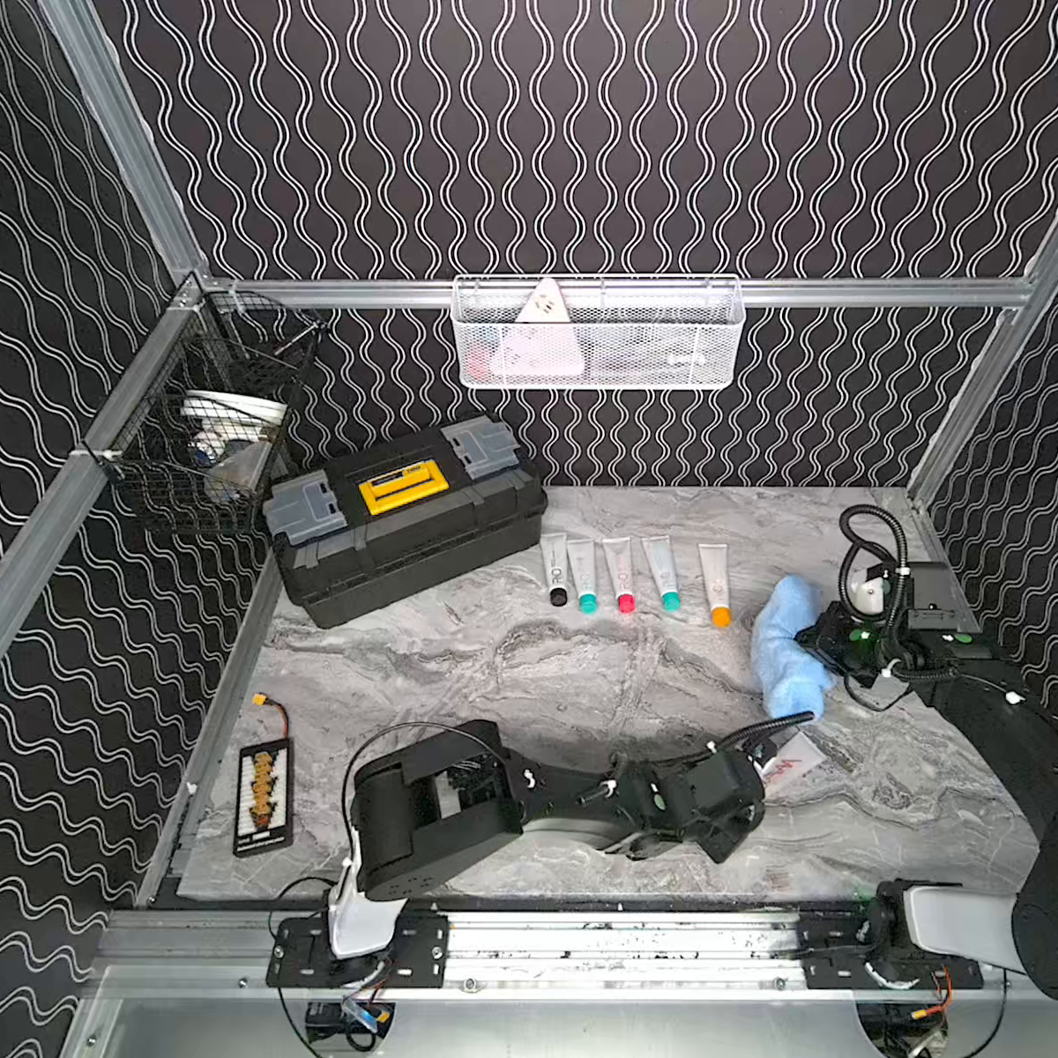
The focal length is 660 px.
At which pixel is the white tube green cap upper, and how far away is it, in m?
(582, 554), 1.120 m
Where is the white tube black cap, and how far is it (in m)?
(555, 544), 1.134 m
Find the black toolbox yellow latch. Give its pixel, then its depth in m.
(420, 514), 0.971 m
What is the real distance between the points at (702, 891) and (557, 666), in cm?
35.9
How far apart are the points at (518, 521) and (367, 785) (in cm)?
58.9
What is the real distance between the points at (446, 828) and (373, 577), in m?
0.569
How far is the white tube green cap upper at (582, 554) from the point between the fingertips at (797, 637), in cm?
38.9
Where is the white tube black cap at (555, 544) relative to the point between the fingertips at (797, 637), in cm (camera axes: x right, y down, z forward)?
-33.0, -13.0, 25.3
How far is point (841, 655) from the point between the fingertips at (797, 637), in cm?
11.2
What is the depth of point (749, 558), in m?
1.131
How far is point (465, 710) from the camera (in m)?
0.956
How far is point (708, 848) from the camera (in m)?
0.763
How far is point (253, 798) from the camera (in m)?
0.859
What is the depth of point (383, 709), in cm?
95.5
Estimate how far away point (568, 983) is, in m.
0.749
